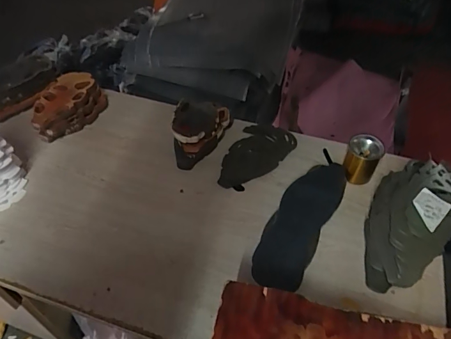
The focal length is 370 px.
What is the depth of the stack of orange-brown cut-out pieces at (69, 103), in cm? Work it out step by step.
Edges: (35, 129), (96, 82)
Actual size ≈ 20.2 cm
Size in pixels = √((96 − 35)² + (129 − 82)²) = 77 px
Depth = focal length × actual size ÷ size in pixels = 370 × 20.2 ÷ 77 = 97.1 cm
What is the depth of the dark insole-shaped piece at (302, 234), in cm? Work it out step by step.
Edges: (332, 163), (271, 287)
Actual size ≈ 28.2 cm
Size in pixels = √((332 − 271)² + (287 − 163)²) = 138 px
Depth = focal length × actual size ÷ size in pixels = 370 × 28.2 ÷ 138 = 75.6 cm
